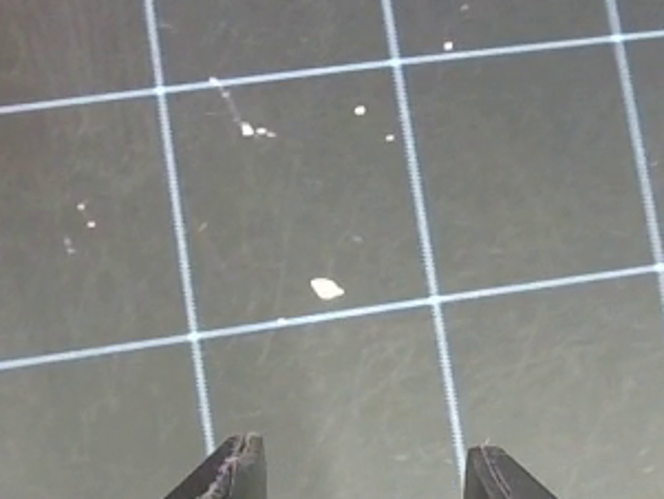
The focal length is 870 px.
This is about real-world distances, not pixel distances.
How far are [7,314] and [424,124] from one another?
0.643 feet

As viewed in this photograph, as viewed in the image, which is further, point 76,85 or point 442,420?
point 76,85

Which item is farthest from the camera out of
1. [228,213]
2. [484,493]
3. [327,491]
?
[228,213]

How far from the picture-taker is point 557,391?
370 millimetres

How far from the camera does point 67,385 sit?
36.2 cm

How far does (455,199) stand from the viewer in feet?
1.266

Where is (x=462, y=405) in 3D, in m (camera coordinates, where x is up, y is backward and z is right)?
(-0.067, -0.367, 0.056)

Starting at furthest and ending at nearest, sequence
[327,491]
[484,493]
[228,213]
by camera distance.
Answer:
[228,213], [327,491], [484,493]

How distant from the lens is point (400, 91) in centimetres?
39.5

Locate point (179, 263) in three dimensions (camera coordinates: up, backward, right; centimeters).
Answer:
(-0.7, -37.5, -6.4)

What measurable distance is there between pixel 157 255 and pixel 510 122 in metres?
0.166

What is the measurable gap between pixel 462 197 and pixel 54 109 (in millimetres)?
180

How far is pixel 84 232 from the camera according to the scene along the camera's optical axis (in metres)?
0.376

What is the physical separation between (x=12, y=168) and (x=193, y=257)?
0.085 meters

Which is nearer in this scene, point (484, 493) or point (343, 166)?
point (484, 493)

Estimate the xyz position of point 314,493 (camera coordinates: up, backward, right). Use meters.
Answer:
(-0.102, -0.357, -0.008)

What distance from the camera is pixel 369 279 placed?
1.237ft

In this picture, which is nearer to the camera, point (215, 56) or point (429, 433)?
point (429, 433)

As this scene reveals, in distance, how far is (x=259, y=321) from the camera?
14.62 inches

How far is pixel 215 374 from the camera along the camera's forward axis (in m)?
0.366

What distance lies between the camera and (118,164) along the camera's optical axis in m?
0.383

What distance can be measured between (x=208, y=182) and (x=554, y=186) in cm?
15.3

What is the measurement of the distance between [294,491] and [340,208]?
0.123m
